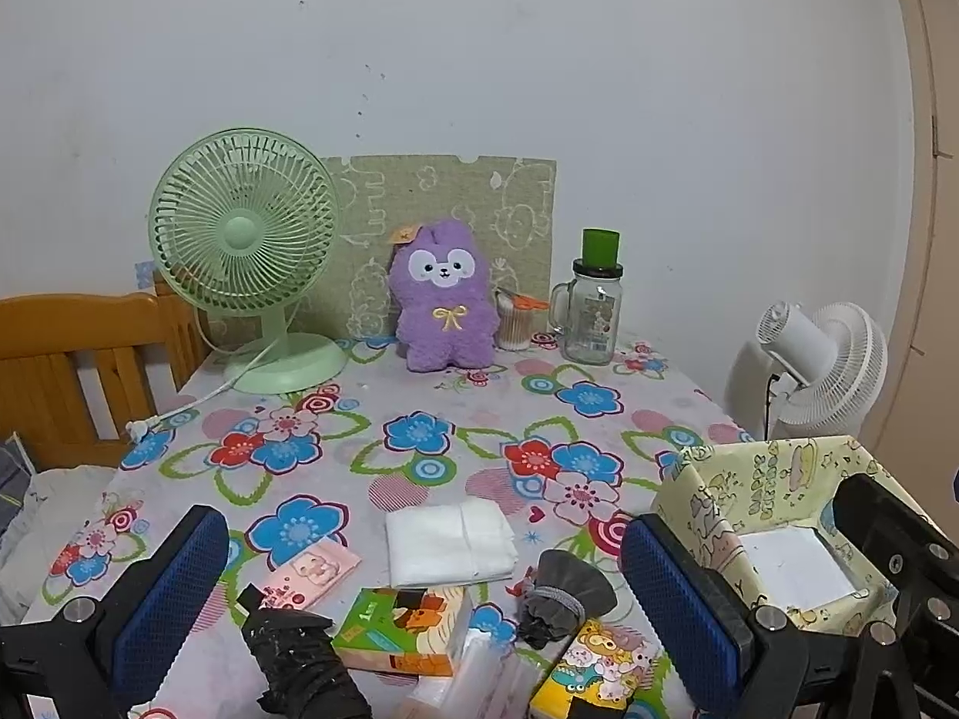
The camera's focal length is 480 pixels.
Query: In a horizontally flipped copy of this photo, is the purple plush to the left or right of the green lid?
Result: right
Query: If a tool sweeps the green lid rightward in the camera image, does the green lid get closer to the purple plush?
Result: no
